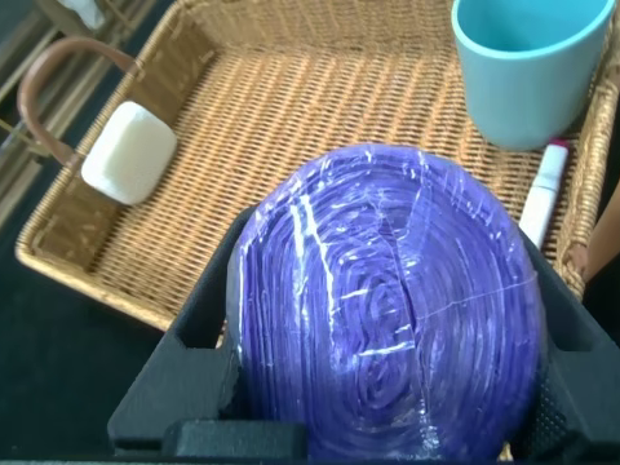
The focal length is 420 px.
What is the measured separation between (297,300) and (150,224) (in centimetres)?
34.0

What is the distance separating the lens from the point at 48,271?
12.83 inches

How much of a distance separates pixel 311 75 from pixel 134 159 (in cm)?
17.8

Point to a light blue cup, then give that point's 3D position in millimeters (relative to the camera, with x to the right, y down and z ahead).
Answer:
[531,65], at (110, -83, 201)

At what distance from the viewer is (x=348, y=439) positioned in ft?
0.27

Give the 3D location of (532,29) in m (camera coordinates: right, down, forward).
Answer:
(0.131, -0.120, 0.238)

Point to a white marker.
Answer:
(540,194)

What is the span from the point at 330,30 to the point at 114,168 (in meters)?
0.23

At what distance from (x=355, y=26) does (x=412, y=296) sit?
13.32 inches

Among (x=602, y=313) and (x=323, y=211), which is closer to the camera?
(x=323, y=211)

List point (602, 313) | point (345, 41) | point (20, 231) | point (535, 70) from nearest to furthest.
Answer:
point (535, 70) → point (602, 313) → point (345, 41) → point (20, 231)

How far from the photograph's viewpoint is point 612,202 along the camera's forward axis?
0.15 metres

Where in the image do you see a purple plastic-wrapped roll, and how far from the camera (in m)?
(388, 297), 0.084 m

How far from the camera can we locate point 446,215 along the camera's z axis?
89 millimetres

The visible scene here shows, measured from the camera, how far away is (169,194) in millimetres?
403

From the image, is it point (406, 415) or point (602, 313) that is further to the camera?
point (602, 313)

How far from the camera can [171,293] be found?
349mm

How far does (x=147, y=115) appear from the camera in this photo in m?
0.39

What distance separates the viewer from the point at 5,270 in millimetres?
468

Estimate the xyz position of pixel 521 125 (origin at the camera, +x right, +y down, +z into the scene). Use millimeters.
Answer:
(124, -63, 237)
